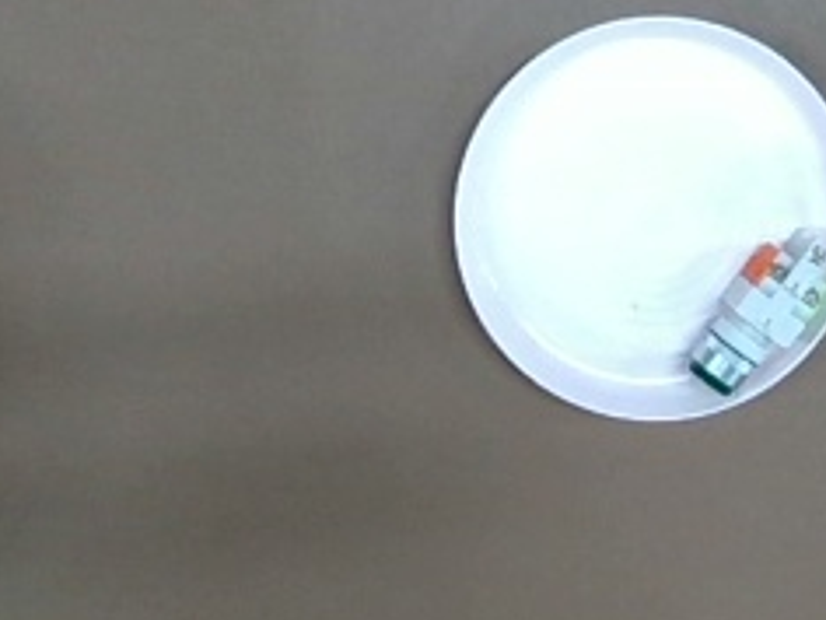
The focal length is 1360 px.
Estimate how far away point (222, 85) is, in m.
0.629
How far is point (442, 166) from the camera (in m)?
0.631
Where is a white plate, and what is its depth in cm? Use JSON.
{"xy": [656, 148], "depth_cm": 62.5}
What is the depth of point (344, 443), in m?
0.642
